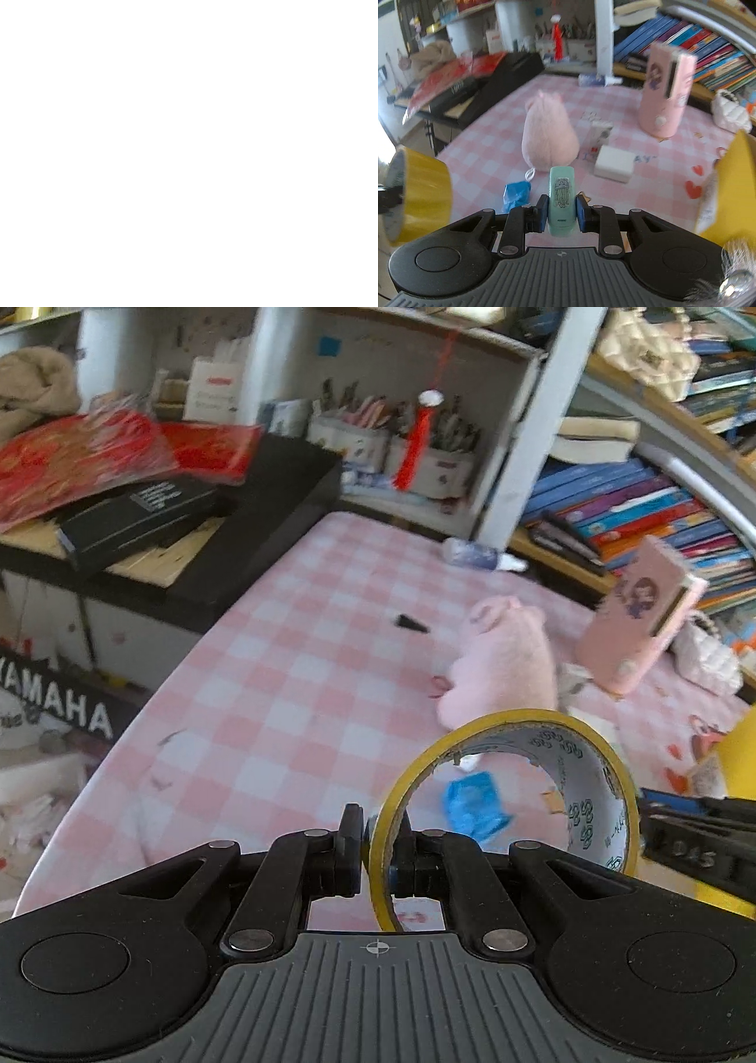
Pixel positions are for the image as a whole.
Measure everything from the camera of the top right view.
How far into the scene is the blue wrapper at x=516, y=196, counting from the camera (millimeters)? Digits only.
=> 212
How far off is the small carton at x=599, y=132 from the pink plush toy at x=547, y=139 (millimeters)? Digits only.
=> 78
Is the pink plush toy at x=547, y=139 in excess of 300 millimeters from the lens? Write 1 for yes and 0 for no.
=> 0
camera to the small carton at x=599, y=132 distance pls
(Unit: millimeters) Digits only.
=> 245
